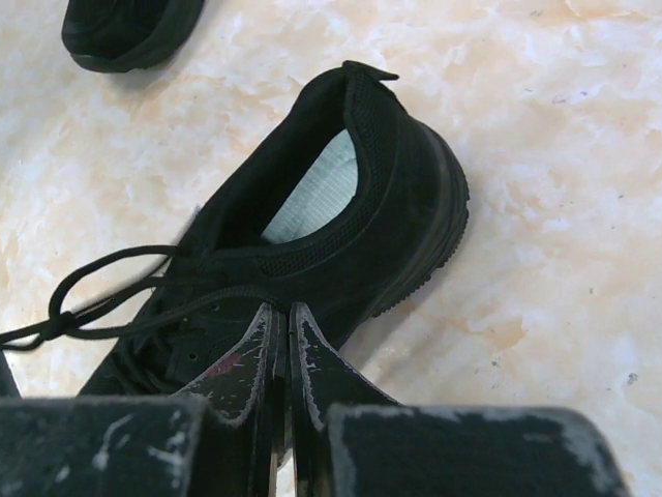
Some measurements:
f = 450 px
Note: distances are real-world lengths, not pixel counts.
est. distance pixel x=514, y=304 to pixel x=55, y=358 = 12.3 inches.
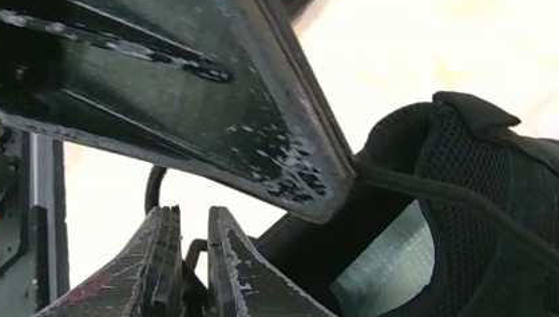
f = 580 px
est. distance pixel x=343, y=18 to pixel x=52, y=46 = 10.8 inches.
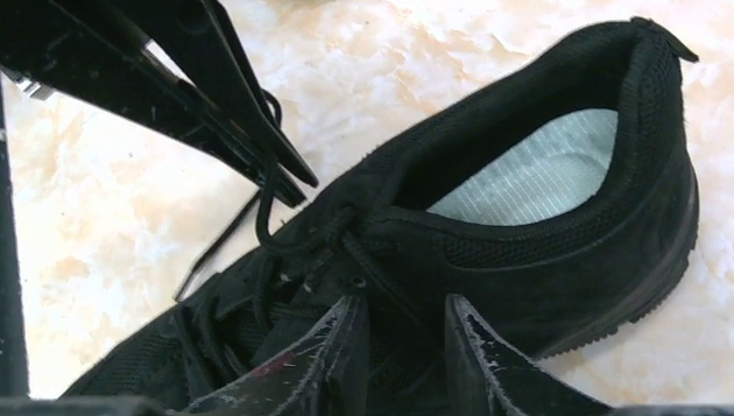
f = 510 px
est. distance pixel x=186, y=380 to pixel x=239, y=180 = 5.6 inches.
